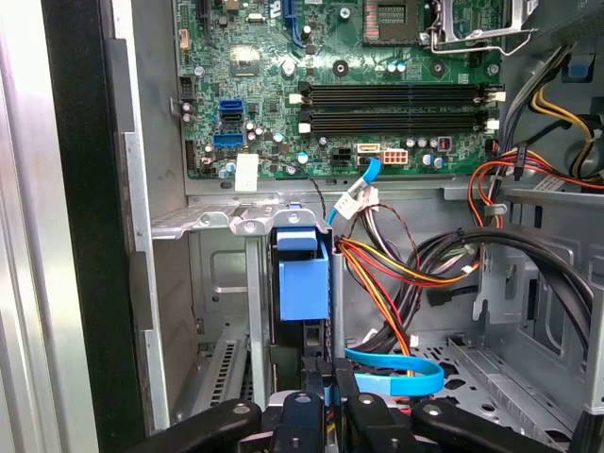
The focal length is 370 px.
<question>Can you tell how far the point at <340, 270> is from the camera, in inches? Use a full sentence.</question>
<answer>The estimated depth of the point at <340, 270> from the camera is 6.7 in.</answer>
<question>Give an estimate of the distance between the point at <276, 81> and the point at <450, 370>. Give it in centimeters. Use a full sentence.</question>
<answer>Taking depth into account, the point at <276, 81> and the point at <450, 370> are 25.9 cm apart.</answer>
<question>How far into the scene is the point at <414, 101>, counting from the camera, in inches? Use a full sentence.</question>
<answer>The camera is separated from the point at <414, 101> by 11.1 in.</answer>
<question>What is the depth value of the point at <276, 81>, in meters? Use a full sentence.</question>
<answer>The camera is separated from the point at <276, 81> by 0.279 m.</answer>
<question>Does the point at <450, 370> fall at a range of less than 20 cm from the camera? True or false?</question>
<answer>false</answer>
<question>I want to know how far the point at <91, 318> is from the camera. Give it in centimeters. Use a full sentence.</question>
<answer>The depth of the point at <91, 318> is 14.0 cm.</answer>
